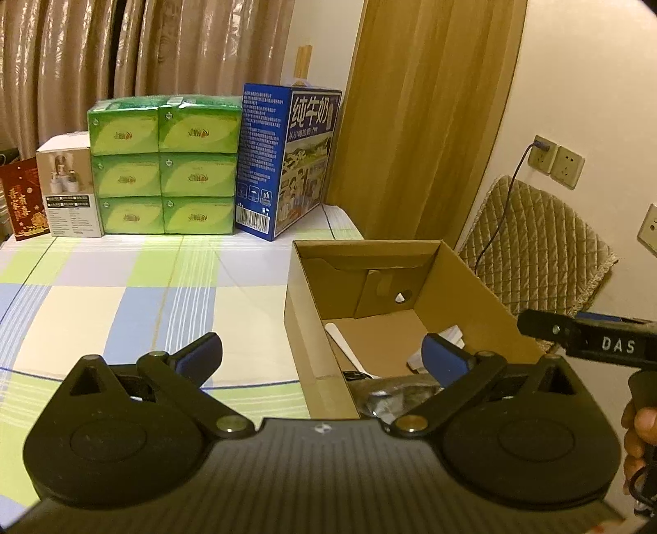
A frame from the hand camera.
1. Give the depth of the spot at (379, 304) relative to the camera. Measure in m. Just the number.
0.431
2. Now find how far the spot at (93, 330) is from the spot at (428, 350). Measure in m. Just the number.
0.402
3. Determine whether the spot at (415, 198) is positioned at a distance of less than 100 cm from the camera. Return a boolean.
True
